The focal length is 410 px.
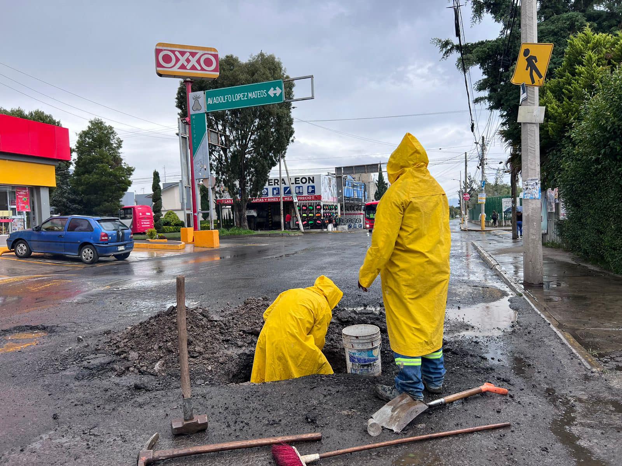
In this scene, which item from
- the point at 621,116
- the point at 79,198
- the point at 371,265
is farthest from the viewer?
the point at 79,198

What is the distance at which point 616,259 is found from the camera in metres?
8.27

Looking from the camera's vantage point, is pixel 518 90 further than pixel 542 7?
No

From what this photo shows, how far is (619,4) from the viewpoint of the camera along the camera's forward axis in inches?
786

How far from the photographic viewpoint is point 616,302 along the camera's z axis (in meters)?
6.37

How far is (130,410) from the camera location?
11.1 feet

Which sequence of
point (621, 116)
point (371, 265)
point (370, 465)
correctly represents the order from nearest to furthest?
point (370, 465)
point (371, 265)
point (621, 116)

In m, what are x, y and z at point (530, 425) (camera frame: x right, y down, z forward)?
(1.58, 1.38, 2.94)

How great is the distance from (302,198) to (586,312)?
117 feet

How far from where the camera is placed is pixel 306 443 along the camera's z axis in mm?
2754

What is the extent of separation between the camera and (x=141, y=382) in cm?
397

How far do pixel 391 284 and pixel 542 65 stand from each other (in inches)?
265

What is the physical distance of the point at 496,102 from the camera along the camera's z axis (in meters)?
18.8

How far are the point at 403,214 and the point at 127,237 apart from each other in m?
13.6

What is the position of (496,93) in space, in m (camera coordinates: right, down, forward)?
(8.39, -6.31, 18.55)

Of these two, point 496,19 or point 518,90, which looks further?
point 496,19

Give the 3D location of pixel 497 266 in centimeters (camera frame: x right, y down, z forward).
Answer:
(498, 91, 1092)

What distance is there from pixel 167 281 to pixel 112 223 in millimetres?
5714

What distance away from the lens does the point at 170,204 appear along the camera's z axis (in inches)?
2391

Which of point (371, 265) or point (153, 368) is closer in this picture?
point (371, 265)

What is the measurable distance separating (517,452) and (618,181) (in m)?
7.40

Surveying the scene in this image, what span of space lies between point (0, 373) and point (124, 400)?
5.82 ft

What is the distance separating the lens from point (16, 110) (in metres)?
39.9
